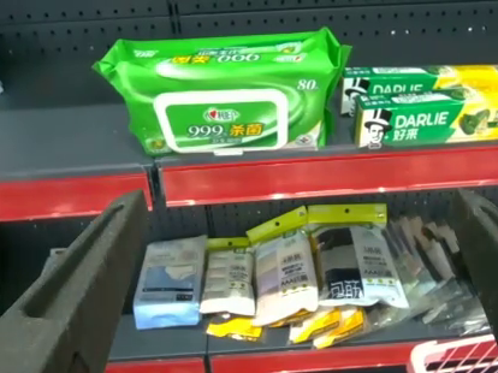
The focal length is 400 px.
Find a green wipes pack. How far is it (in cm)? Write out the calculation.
Location: (225, 89)
Endpoints: (124, 99), (335, 87)
Apparent span = sqrt((335 - 124)^2 + (99 - 87)^2) = 211 px
Actual span ≈ 18.1 cm
Depth = focal length * actual span / apparent span = 400 * 18.1 / 211 = 34.3 cm
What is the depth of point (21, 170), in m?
0.401
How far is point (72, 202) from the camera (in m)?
0.406
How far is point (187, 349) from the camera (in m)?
0.702
